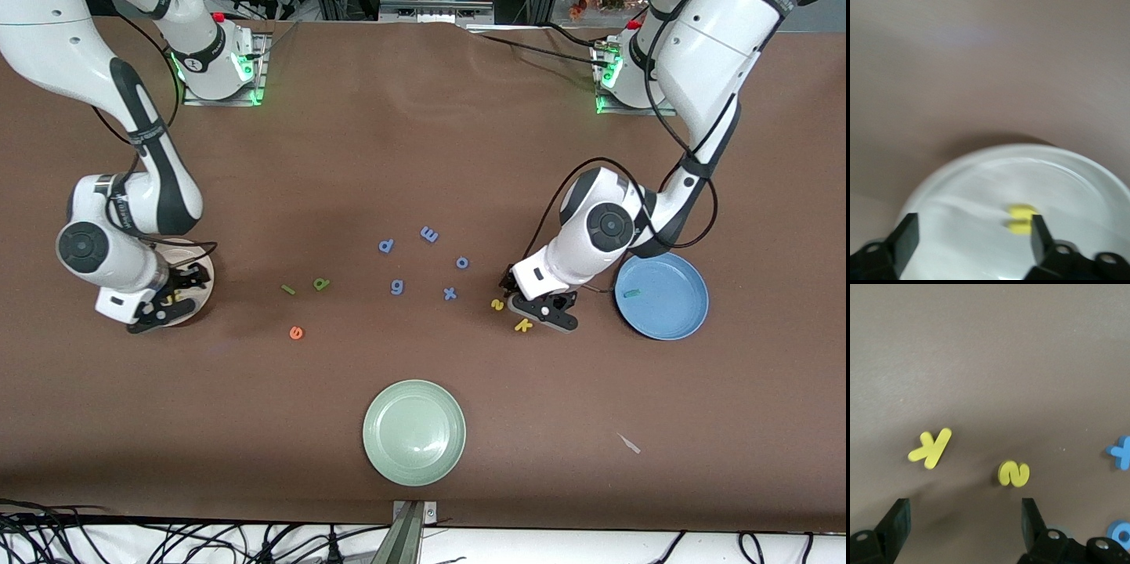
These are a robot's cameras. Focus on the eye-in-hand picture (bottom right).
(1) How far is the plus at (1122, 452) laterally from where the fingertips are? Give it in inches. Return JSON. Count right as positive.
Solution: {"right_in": 5.3}
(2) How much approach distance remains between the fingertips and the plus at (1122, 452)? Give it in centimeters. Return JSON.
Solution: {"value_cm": 5.2}
